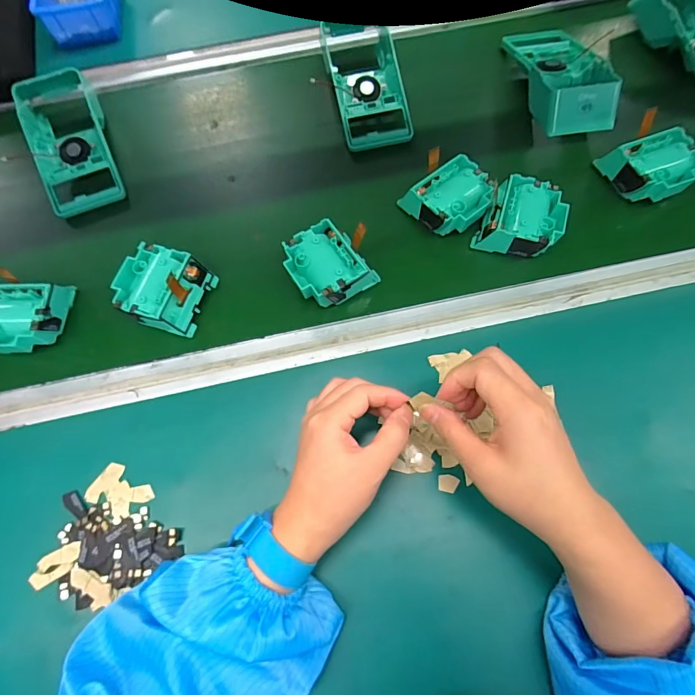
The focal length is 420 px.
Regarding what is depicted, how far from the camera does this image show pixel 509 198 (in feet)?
1.395

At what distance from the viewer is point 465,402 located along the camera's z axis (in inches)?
12.75

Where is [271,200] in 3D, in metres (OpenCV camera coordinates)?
(-0.088, -0.171, 0.488)

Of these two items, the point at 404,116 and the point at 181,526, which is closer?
the point at 181,526

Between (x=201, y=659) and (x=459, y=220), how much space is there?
0.417m

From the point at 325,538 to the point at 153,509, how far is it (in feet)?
0.546

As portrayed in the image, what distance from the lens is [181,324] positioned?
413 millimetres

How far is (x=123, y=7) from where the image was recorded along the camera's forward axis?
0.629 m

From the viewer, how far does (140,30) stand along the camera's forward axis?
2.050ft

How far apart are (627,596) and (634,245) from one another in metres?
0.349

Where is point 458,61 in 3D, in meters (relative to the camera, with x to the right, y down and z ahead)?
(0.148, -0.384, 0.561)

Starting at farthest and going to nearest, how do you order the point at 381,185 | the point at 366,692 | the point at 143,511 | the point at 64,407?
the point at 381,185 > the point at 64,407 > the point at 143,511 > the point at 366,692

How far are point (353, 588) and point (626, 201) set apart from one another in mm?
480

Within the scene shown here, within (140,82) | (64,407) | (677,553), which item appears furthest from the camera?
(140,82)

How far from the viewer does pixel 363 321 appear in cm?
42.0

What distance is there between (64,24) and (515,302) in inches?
27.34

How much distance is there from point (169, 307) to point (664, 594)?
0.446 meters

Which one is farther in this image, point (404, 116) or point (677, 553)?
point (404, 116)

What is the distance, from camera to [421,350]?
41.0 cm

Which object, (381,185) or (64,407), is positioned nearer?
(64,407)

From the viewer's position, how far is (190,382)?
40.1 cm

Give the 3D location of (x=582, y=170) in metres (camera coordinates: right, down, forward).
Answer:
(0.270, -0.203, 0.481)

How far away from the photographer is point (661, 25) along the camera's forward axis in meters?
0.508
